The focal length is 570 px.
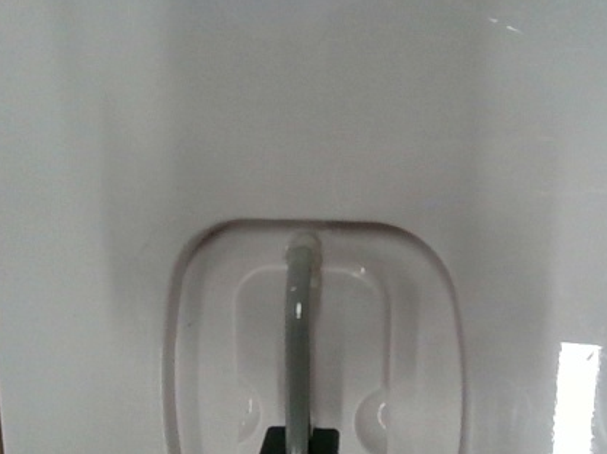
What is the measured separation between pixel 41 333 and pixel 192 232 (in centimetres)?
6.3

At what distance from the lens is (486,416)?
6.11 inches

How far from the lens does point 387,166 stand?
163mm

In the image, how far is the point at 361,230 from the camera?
0.556ft

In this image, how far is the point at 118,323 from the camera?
182mm

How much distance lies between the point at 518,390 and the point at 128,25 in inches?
6.06

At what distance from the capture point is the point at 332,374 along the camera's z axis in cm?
16.9

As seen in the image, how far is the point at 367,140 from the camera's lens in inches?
6.42

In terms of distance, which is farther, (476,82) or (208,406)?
(208,406)

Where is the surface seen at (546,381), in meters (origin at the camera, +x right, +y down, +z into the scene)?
(0.067, 0.043, 0.150)

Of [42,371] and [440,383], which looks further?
[42,371]

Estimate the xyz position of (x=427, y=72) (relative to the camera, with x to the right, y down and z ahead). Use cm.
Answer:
(3.4, -4.2, 15.6)

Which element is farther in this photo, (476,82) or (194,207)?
(194,207)

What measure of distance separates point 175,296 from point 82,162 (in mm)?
50

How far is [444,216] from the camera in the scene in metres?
0.16

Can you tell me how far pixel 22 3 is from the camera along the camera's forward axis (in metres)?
0.18

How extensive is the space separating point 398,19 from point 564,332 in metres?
0.10
